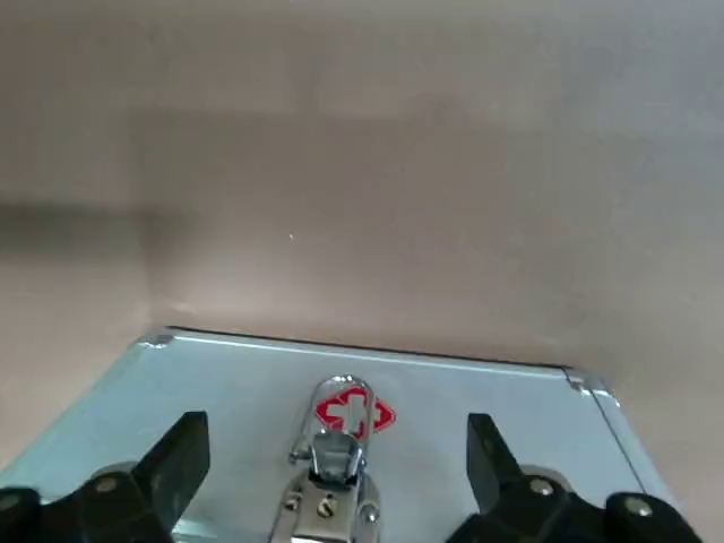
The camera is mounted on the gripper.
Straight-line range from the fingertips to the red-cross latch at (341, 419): 3 centimetres.
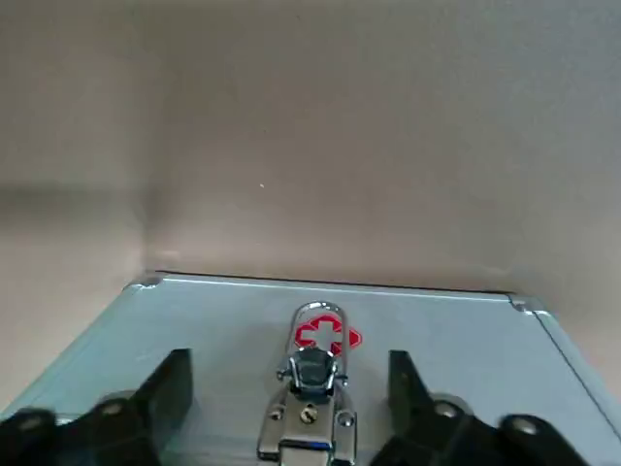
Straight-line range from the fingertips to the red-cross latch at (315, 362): 2 centimetres.
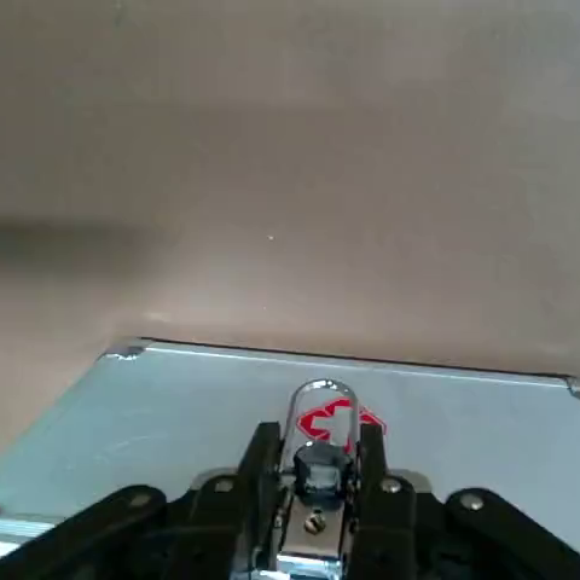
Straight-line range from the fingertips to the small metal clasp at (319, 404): 3 centimetres.
